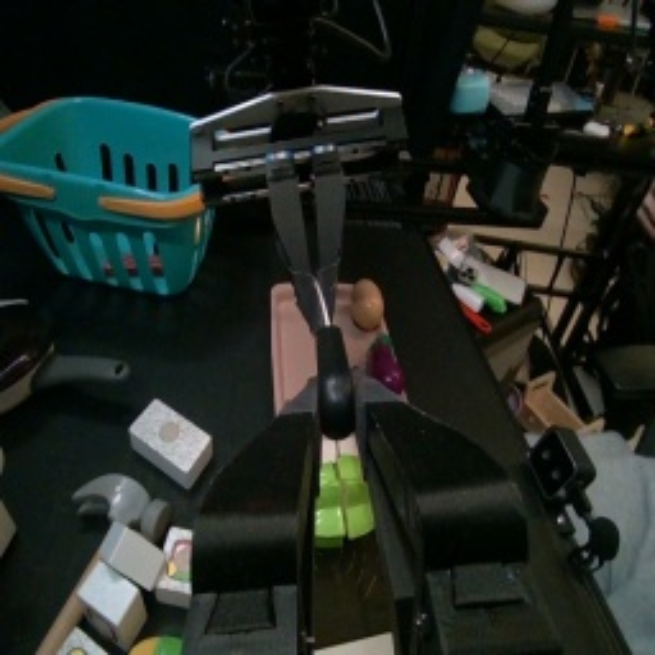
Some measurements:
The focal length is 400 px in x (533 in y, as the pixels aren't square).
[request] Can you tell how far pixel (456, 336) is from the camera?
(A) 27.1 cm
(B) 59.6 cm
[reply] (B)
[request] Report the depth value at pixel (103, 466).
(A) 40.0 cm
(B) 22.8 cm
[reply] (A)
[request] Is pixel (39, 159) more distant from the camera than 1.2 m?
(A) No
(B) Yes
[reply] (A)
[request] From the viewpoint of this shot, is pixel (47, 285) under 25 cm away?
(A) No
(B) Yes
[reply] (A)
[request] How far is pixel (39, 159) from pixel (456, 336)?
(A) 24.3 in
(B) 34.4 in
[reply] (A)
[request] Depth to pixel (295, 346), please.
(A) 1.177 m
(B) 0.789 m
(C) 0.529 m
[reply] (C)
